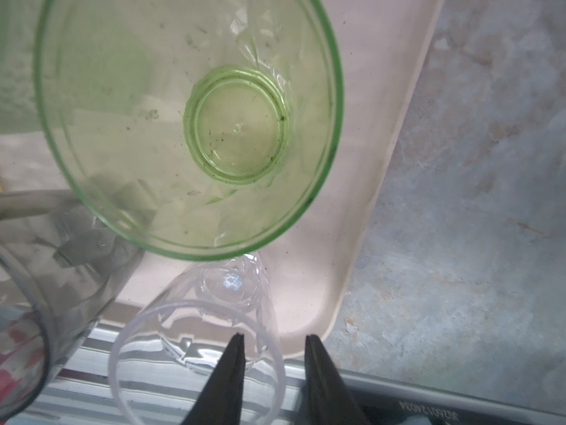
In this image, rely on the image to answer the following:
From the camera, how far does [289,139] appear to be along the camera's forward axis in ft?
0.436

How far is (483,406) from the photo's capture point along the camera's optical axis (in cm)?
19.0

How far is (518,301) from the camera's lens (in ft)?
0.555

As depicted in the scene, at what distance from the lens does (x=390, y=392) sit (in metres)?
0.184

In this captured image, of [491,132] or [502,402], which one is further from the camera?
[502,402]

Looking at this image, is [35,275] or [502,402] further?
[502,402]

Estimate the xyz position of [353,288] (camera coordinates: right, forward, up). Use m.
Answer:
(0.047, 0.163, -0.048)

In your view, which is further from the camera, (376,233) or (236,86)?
(376,233)

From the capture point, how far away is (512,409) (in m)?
0.193

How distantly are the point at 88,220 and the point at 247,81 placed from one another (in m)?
0.099

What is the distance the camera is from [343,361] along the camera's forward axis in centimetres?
17.8

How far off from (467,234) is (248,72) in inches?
6.38

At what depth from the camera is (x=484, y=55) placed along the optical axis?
13.0 cm

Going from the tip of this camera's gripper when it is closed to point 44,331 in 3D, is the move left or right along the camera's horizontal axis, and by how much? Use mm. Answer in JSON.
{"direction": "left", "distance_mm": 69}

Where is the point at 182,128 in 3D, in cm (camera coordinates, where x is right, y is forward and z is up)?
(-5.5, 12.8, 4.3)

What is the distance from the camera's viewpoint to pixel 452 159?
143 millimetres

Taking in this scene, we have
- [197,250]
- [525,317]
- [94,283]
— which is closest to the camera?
[197,250]

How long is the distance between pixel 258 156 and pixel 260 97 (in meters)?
0.029

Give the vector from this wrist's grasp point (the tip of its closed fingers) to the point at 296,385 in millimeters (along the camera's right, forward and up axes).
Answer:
(14, 86, -72)

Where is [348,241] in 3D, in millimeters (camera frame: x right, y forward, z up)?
(39, 147, -16)

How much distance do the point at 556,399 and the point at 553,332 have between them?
60mm

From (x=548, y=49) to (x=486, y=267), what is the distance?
119mm

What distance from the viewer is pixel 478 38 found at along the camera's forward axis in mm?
128

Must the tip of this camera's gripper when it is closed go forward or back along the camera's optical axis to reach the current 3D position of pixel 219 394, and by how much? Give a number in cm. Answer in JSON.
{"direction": "back", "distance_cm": 3.0}

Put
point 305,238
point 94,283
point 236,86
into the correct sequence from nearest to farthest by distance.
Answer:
point 94,283, point 236,86, point 305,238

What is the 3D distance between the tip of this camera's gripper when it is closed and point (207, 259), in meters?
0.051

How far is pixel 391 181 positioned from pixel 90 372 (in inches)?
9.82
